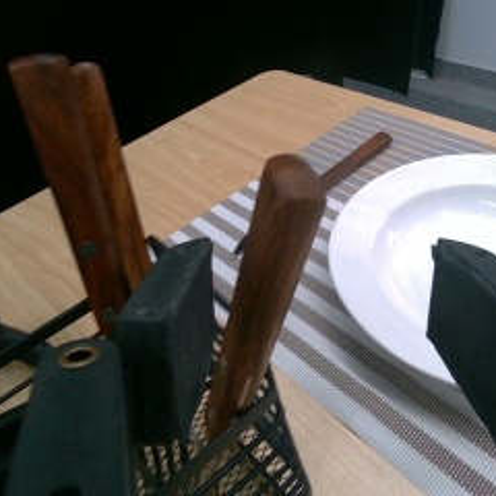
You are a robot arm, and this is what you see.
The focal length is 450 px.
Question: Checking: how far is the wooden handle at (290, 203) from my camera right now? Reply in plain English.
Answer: About 8.4 cm from the camera.

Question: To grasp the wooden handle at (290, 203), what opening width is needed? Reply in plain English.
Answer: About 1.3 cm.

